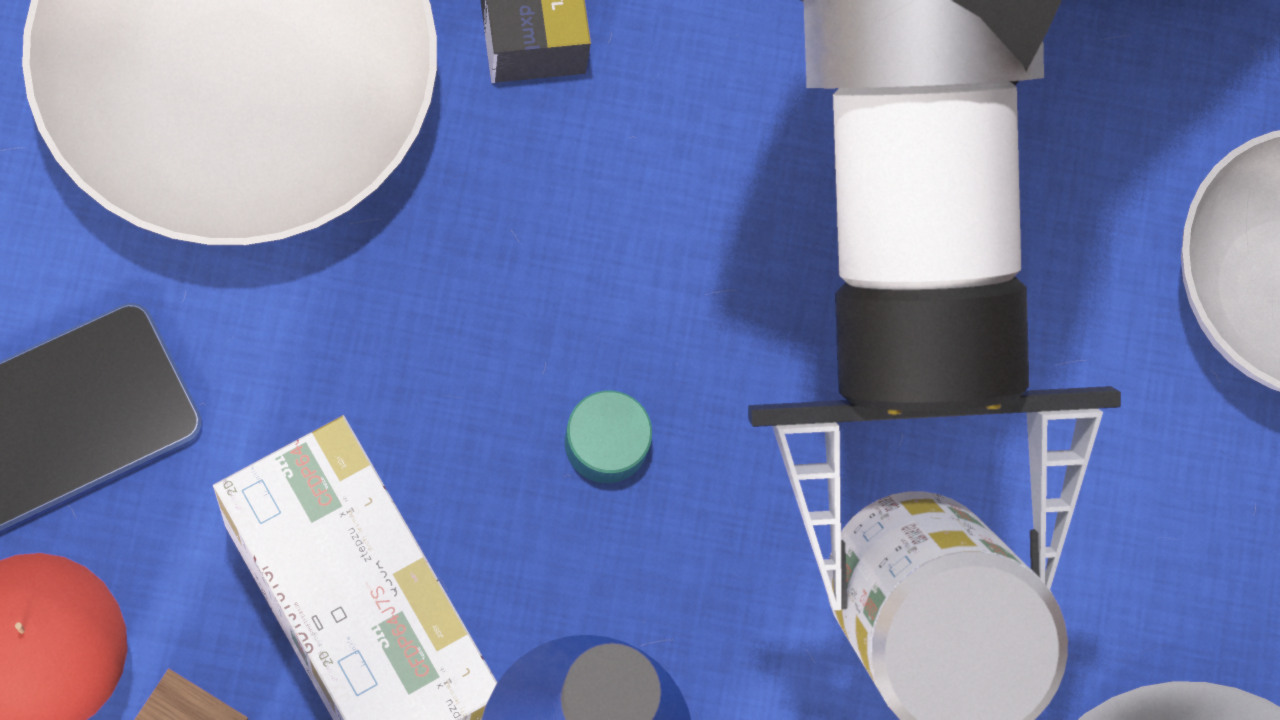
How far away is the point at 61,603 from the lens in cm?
103.7

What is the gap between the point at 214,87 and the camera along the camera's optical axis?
1168 mm

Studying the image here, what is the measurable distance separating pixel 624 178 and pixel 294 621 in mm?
270

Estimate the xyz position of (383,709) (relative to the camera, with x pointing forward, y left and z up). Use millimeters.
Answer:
(1023, 101, -137)

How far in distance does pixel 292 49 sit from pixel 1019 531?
0.390 meters

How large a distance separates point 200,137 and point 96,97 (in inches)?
1.90

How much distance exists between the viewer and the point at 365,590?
1035mm

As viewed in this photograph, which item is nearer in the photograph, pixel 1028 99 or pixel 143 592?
pixel 143 592

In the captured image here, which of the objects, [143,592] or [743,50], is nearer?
[143,592]

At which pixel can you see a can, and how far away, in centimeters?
[948, 613], 86.1 centimeters

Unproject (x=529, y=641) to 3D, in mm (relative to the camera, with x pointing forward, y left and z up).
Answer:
(1116, 47, -120)

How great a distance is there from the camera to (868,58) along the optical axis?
2.834ft

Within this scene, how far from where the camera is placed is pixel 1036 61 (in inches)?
34.67

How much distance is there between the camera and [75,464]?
111.1 cm

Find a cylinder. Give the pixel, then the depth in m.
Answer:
[608,436], 1.122 m

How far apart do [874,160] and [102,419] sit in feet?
1.317

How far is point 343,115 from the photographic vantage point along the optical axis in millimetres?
1168

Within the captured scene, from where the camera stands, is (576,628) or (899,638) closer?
(899,638)

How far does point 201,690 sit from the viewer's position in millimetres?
1060
